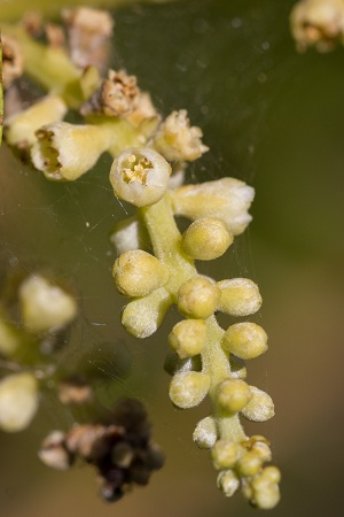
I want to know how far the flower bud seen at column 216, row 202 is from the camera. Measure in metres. 0.071 m
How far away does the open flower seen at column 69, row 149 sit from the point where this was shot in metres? 0.070 m
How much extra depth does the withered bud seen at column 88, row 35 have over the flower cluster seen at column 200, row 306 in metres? 0.026 m
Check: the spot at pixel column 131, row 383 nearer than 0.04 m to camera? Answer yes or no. no
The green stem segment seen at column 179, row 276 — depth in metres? 0.066 m
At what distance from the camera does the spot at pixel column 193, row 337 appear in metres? 0.062 m
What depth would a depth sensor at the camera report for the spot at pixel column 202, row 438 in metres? 0.062 m
